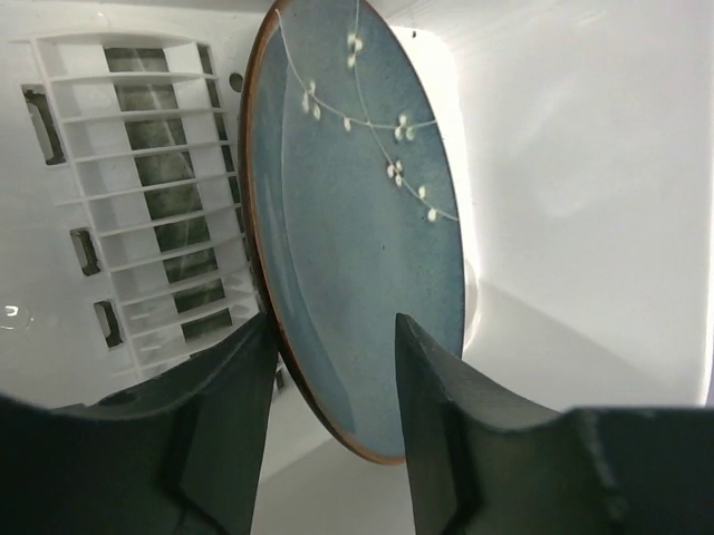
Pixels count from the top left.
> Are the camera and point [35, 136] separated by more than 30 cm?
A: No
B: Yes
A
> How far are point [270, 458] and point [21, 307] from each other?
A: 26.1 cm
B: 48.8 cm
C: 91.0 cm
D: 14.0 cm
D
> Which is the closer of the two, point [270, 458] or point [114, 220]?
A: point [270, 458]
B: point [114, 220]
B
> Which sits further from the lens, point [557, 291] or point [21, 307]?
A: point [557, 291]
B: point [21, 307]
A
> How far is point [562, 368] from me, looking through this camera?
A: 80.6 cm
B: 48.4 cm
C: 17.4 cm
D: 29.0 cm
D
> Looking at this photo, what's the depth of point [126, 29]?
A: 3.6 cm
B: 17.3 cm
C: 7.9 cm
B
